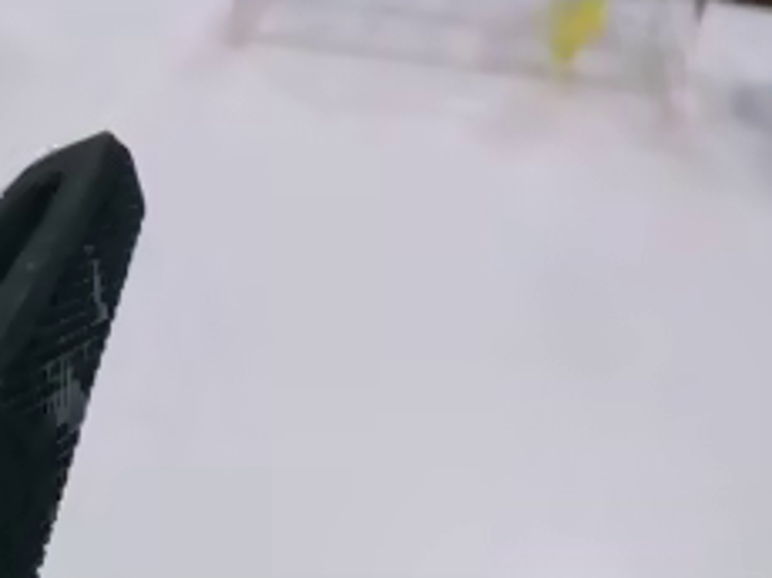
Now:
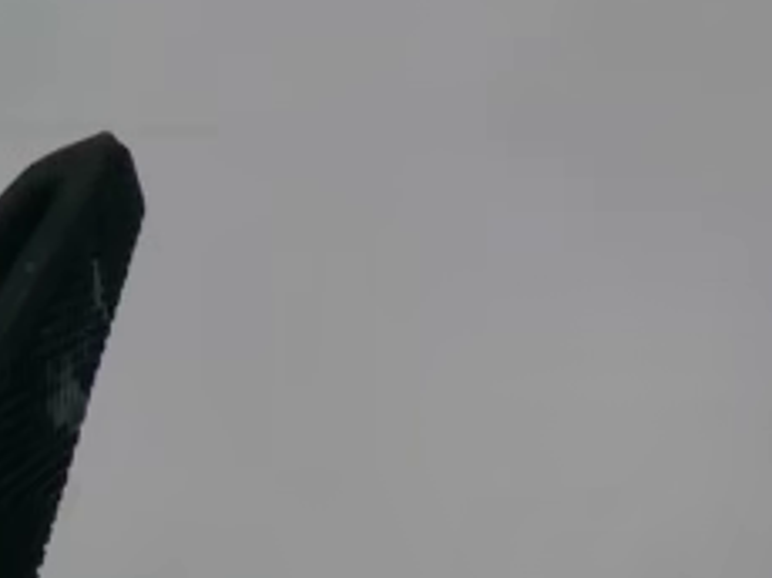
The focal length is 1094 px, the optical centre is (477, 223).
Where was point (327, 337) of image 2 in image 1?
[316, 538]
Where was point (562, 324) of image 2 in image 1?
[532, 541]
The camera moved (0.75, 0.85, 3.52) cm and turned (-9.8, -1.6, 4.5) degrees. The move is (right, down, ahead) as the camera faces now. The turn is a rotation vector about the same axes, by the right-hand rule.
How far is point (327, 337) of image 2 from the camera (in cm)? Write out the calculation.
Match in image 1: (316, 538)
Lens distortion: small
Corrected for the turn = (316, 538) rotated by (9.8, 1.6, -4.5) degrees = (369, 352)
Parallax in x = 369 - 327 = 42 px
Pixels from centre = 369 - 477 = -108 px
Depth = (focal length * move right - pixels from centre * move ahead) / parallax = (1094 * 0.75 - (-108) * 3.52) / 42 = (820.5 - (-380.16)) / 42 = 1200.66 / 42 = 28.6 cm
